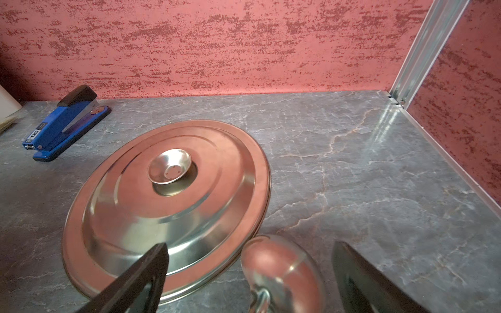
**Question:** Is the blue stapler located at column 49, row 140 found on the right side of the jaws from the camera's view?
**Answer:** Nope

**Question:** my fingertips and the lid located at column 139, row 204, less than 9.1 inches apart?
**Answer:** Yep

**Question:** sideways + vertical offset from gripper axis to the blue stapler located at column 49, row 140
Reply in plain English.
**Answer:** In the tool frame, pointing the fingers straight at the blue stapler located at column 49, row 140 calls for a shift of 13.3 inches to the left and 1.1 inches down.

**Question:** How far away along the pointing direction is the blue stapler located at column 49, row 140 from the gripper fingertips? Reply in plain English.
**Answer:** The approach depth from the fingertips to the blue stapler located at column 49, row 140 is about 8.2 inches.

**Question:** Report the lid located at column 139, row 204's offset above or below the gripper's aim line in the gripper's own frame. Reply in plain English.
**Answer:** For the arm to point straight at the lid located at column 139, row 204, its up/down shift in the gripper frame is 2.2 inches down.

